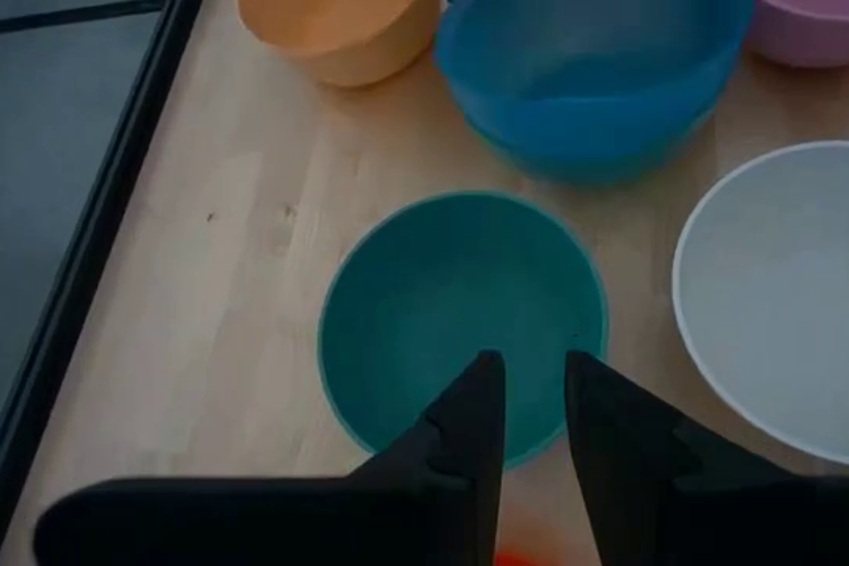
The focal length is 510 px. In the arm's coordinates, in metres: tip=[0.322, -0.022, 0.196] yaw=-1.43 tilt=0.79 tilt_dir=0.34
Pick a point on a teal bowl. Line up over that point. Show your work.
Teal bowl: pixel (456, 315)
Spot straight below the gripper: (582, 463)
Error right in the image: about -0.071 m
Error up in the image: about 0.089 m
Image right, in the arm's axes = (cos(yaw), sin(yaw)) = (cos(-1.43), sin(-1.43)) = (0.140, -0.990)
Image up, in the arm's axes = (-sin(yaw), cos(yaw)) = (0.990, 0.140)
Move = error right * image right + error up * image up = -0.071 * (0.140, -0.990) + 0.089 * (0.990, 0.140) = (0.078, 0.083) m
Goal = tip + move = (0.322, -0.022) + (0.078, 0.083) = (0.400, 0.061) m
Distance to move = sqrt(0.078^2 + 0.083^2) = 0.114 m
Lined up before moving (within 0.02 m)? 0.114 >= 0.02, so no
